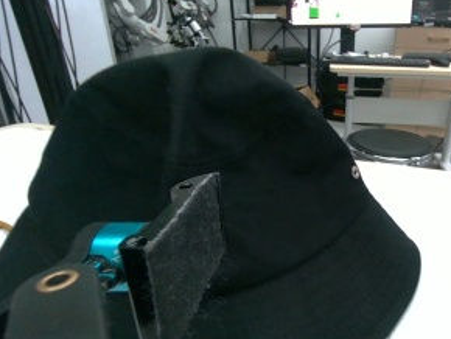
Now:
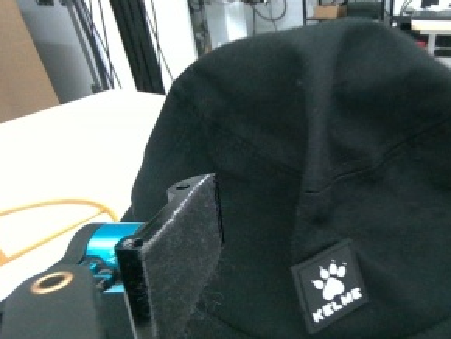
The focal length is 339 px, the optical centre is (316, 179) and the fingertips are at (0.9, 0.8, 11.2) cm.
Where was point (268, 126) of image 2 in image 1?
[151, 127]
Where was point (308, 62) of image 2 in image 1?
[173, 75]
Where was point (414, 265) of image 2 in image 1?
[269, 229]
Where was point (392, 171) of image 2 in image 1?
[254, 162]
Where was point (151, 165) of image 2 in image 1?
[50, 165]
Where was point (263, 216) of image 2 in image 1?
[149, 201]
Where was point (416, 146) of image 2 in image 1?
[271, 142]
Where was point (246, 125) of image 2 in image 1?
[135, 128]
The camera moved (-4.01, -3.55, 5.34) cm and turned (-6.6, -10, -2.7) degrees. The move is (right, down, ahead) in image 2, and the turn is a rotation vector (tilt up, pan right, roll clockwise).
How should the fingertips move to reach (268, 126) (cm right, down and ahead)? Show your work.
Match in image 1: (151, 127)
Lens distortion: small
Without the rotation = (151, 127) rotated by (6.6, 10, 2.7) degrees = (219, 85)
Disparity in x = 219 - 268 = -49 px
Pixels from centre = 219 - 316 = -97 px
Depth = (focal length × move right - pixels from centre × move ahead) / disparity = (339 × (-4.01) - (-97) × 5.34) / (-49) = (-1359.39 - (-517.98)) / (-49) = -841.41 / (-49) = 17.2 cm
Right of the camera = (x - centre x) × depth / focal length = (268 - 316) × 17.2 / 339 = -2.4 cm
Down from the camera = (y - centre y) × depth / focal length = (126 - 179) × 17.2 / 339 = -2.7 cm
From the fingertips = (right, down, depth) - fingertips = (-2.4, -2.7, 17.2) - (0.9, 0.8, 11.2) = (-3.3, -3.5, 6.0) cm
Between the fingers? no
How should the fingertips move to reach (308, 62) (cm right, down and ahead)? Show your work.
Match in image 1: (173, 75)
Lens distortion: small
Without the rotation = (173, 75) rotated by (6.6, 10, 2.7) degrees = (240, 32)
Disparity in x = 240 - 308 = -68 px
Pixels from centre = 240 - 316 = -76 px
Depth = (focal length × move right - pixels from centre × move ahead) / disparity = (339 × (-4.01) - (-76) × 5.34) / (-68) = (-1359.39 - (-405.84)) / (-68) = -953.55 / (-68) = 14.0 cm
Right of the camera = (x - centre x) × depth / focal length = (308 - 316) × 14.0 / 339 = -0.3 cm
Down from the camera = (y - centre y) × depth / focal length = (62 - 179) × 14.0 / 339 = -4.8 cm
From the fingertips = (right, down, depth) - fingertips = (-0.3, -4.8, 14.0) - (0.9, 0.8, 11.2) = (-1.2, -5.6, 2.8) cm
Between the fingers? no
